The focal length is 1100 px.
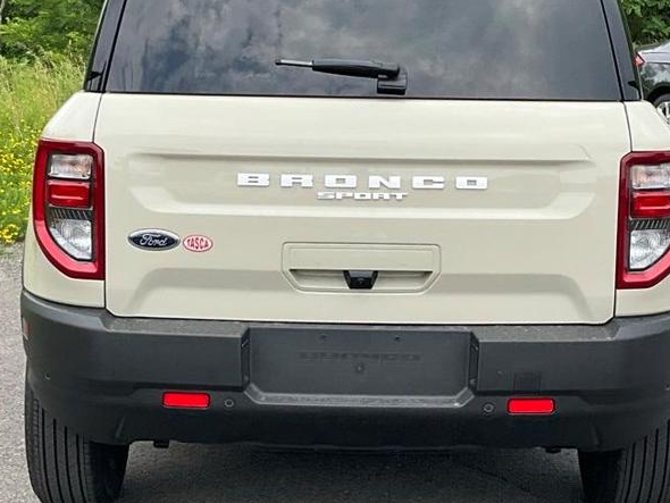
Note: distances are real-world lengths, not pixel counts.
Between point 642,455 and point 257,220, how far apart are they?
1433mm

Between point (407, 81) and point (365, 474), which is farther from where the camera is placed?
point (365, 474)

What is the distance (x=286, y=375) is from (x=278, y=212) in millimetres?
425

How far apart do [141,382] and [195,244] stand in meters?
0.39

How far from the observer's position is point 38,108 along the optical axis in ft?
42.3

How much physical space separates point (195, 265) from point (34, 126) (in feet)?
33.2

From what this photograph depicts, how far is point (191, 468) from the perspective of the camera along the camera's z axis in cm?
405

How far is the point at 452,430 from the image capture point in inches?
115

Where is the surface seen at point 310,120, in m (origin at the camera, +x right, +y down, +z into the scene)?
(-0.06, -0.34, 2.89)

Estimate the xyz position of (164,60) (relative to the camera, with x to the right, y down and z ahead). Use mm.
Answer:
(-464, -518, 2994)

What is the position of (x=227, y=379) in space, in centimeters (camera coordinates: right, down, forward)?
(-28, 33, 289)

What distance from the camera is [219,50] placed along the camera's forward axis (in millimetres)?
2981

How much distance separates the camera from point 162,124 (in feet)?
9.52

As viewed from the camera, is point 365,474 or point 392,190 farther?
point 365,474

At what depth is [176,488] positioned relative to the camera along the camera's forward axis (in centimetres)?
386

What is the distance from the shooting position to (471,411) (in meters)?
2.88

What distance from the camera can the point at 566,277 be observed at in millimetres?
2904

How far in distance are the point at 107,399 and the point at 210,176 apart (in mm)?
656

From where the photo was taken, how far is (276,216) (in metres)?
2.88

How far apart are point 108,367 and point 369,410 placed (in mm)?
694
